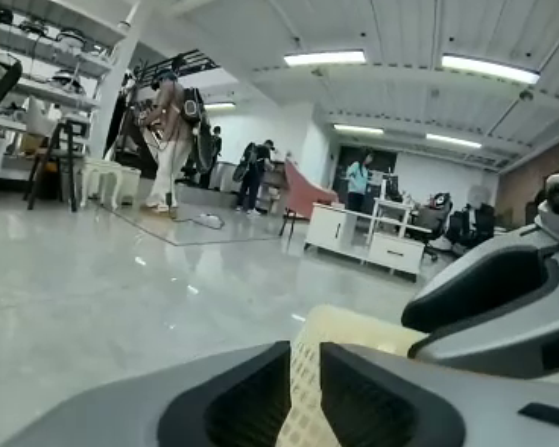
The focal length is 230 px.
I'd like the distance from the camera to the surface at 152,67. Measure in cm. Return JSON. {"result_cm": 641.7}
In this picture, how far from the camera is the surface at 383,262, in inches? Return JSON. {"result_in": 65.1}
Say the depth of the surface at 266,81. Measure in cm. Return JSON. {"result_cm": 421.5}
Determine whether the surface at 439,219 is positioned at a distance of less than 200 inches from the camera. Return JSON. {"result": true}
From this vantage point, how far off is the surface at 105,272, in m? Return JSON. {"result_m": 0.756}
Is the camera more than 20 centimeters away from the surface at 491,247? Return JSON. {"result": false}
